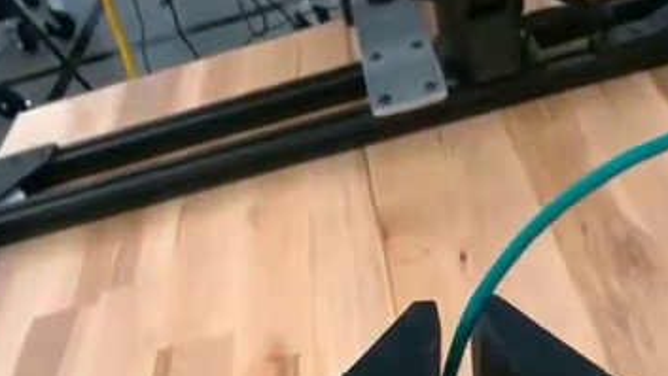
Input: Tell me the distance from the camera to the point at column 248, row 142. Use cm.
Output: Approx. 41.9 centimetres
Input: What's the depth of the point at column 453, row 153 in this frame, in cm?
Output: Approx. 37.9 centimetres
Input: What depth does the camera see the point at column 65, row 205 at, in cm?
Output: Approx. 43.3 centimetres
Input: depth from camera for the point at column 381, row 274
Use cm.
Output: Approx. 32.7 centimetres
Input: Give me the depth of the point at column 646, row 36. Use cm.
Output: Approx. 36.7 centimetres
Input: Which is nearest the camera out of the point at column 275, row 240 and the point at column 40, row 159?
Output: The point at column 275, row 240
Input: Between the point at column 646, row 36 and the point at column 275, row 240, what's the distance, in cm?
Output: Approx. 26.2 centimetres
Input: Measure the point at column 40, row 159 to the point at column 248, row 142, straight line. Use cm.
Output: Approx. 16.6 centimetres
